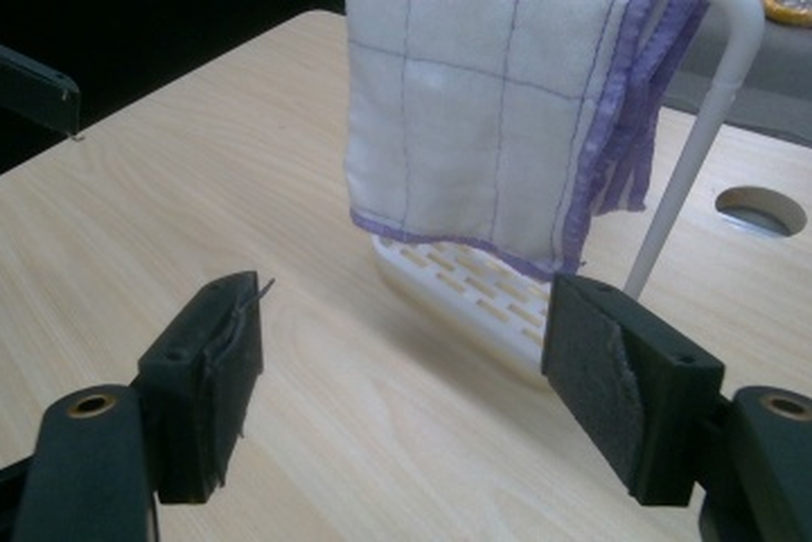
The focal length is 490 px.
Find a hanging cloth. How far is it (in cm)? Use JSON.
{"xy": [479, 125], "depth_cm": 18.9}
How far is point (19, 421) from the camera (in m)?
0.298
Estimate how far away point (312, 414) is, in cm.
27.3
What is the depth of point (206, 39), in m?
1.131
